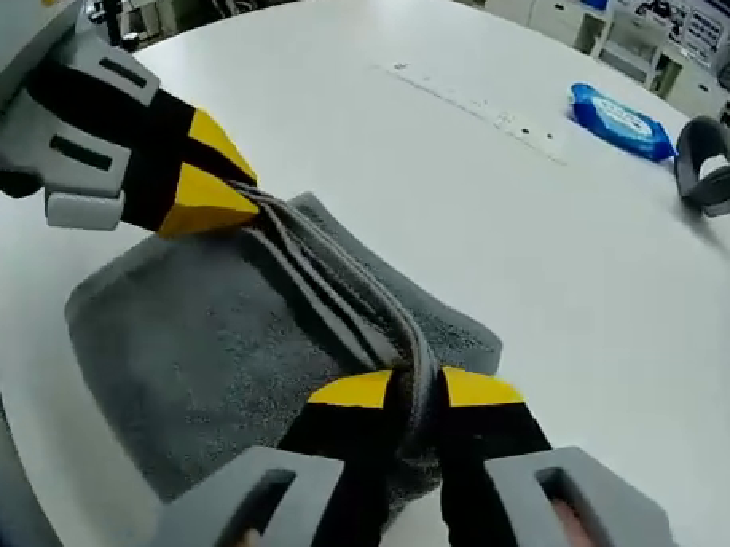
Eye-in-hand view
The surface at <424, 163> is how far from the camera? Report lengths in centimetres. 28.3
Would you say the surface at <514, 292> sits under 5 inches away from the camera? No.
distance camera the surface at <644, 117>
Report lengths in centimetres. 35.0
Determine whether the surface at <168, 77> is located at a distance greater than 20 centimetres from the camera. Yes.
